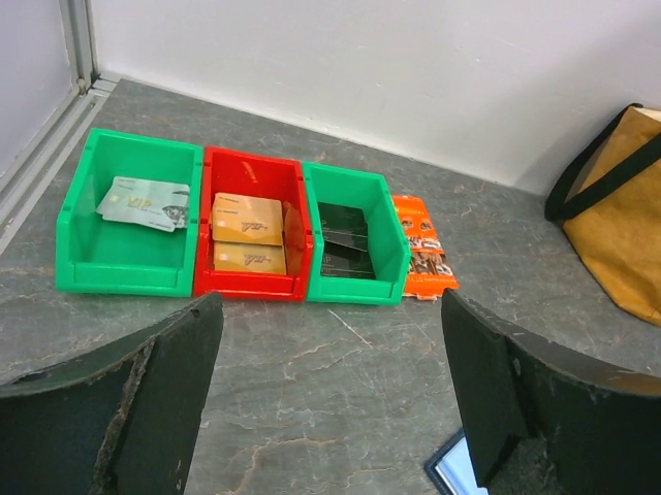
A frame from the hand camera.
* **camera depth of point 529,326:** 59.0 cm
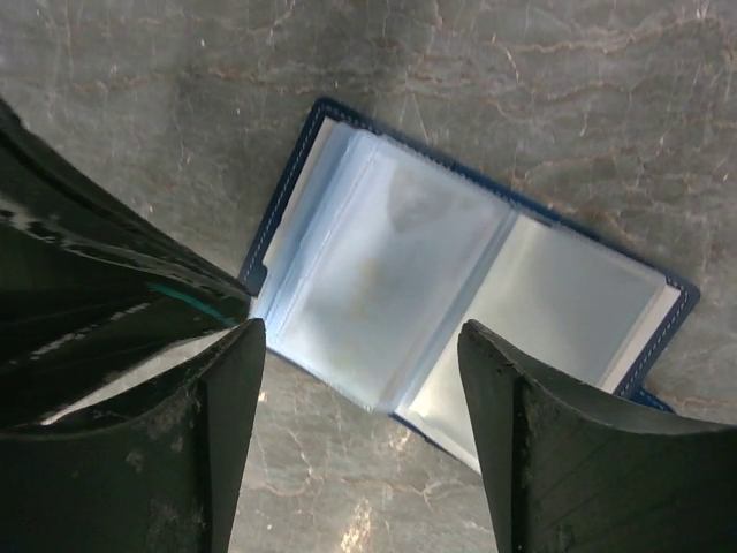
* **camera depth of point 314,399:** 19.8 cm
